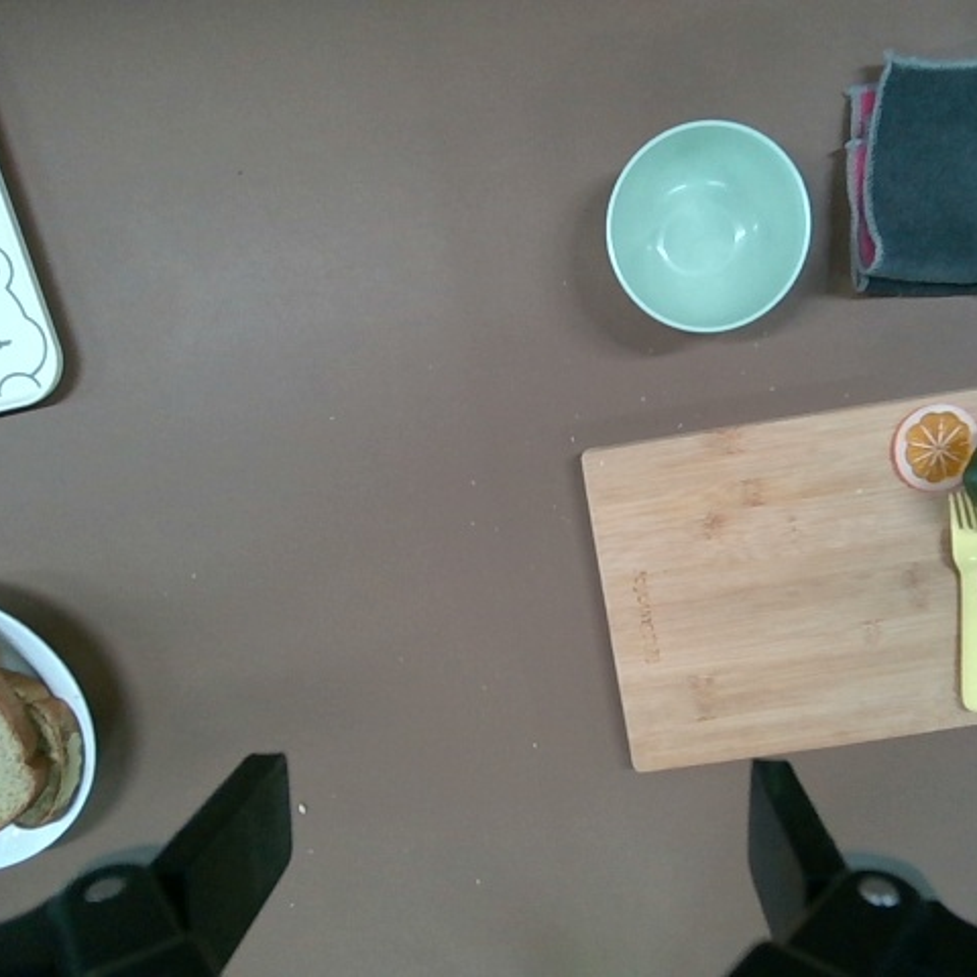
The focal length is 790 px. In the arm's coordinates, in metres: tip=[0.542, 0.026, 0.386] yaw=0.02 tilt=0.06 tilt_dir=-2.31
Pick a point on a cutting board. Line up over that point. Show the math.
Cutting board: at (780, 581)
Spot straight below the gripper: (582, 487)
Gap right in the picture ~ 0.136 m
Gap up in the picture ~ -0.064 m
Picture right, in the arm's axes = (cos(yaw), sin(yaw)) = (cos(0.02), sin(0.02)) = (1.000, 0.020)
Picture up, in the arm's axes = (-sin(yaw), cos(yaw)) = (-0.020, 1.000)
Move = gap right * picture right + gap up * picture up = 0.136 * (1.000, 0.020) + (-0.064) * (-0.020, 1.000) = (0.137, -0.061) m
New position = tip + move = (0.542, 0.026) + (0.137, -0.061) = (0.679, -0.035) m
Distance to move = sqrt(0.137**2 + (-0.061)**2) = 0.150 m
Already lined up (within 0.02 m)? 0.150 >= 0.02, so no
